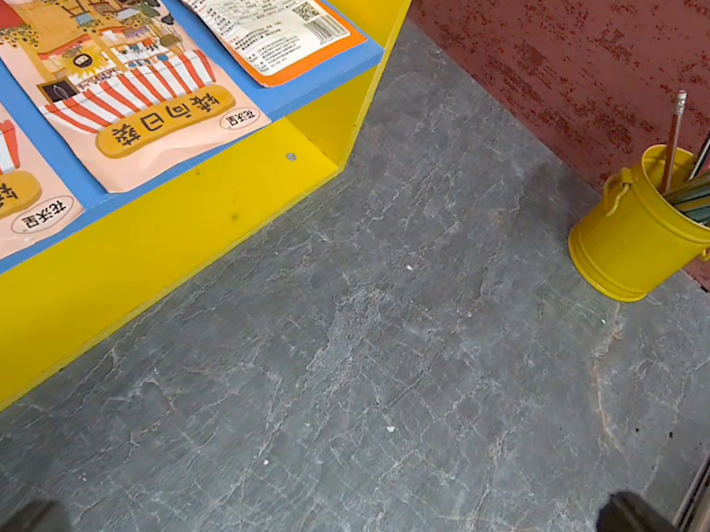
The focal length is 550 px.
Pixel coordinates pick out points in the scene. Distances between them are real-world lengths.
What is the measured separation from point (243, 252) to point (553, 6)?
0.467 meters

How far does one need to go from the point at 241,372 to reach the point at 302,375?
0.150 feet

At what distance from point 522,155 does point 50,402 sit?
20.42 inches

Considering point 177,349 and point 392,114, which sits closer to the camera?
point 177,349

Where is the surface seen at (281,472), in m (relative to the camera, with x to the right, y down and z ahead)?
(-0.051, 0.128, 0.380)

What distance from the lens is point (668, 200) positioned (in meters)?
0.480

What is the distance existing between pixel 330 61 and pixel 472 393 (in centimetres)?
26.7

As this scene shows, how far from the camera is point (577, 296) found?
1.793 ft

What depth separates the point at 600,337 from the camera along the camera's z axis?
0.528 meters

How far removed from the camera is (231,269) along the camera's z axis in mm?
444

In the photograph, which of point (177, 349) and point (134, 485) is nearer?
point (134, 485)

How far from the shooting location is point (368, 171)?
1.792 ft

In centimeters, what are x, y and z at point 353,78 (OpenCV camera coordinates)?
(-0.2, -13.4, 40.6)

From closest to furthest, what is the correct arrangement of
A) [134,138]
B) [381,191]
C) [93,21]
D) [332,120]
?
[134,138]
[93,21]
[332,120]
[381,191]

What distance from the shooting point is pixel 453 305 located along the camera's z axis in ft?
1.623

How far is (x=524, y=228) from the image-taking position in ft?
1.877

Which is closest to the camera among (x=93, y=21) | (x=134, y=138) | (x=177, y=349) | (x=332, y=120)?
(x=134, y=138)

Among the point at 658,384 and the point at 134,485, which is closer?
the point at 134,485

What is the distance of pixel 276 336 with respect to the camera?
42.8cm

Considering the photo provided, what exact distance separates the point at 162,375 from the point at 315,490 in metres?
0.128

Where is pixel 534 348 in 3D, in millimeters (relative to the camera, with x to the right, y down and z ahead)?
(155, 65, 498)

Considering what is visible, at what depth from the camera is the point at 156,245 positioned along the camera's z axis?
423mm

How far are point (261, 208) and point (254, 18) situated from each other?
5.95 inches
